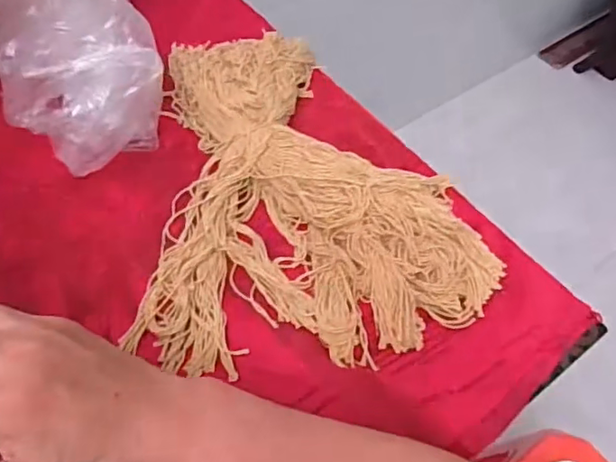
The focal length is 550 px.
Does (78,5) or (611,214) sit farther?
(611,214)

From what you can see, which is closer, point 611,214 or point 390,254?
point 390,254

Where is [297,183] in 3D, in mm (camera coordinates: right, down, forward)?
(-10, -43, 497)

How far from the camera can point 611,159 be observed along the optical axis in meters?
1.836

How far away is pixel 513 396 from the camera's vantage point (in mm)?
433

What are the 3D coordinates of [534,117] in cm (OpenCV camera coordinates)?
(83.1, -41.5, 200.8)

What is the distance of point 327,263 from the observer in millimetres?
481

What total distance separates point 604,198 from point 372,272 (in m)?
1.618

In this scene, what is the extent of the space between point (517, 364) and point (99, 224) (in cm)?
38.5

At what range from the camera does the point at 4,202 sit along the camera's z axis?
51.5 cm

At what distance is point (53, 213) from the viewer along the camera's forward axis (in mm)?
510

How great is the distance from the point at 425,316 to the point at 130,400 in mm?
263

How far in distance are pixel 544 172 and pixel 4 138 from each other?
5.896 feet

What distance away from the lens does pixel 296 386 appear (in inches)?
16.97

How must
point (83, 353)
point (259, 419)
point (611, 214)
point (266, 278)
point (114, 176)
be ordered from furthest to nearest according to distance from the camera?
point (611, 214) → point (114, 176) → point (266, 278) → point (259, 419) → point (83, 353)

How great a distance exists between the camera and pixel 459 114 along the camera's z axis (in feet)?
6.787

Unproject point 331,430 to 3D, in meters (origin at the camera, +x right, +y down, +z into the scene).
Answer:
(0.014, 0.120, 0.328)

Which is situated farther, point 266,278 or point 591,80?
point 591,80

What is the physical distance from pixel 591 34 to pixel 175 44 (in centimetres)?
178.3

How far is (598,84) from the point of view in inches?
76.09

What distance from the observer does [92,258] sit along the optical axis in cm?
48.7

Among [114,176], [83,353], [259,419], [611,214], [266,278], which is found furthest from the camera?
[611,214]

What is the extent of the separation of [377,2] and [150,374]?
2070mm
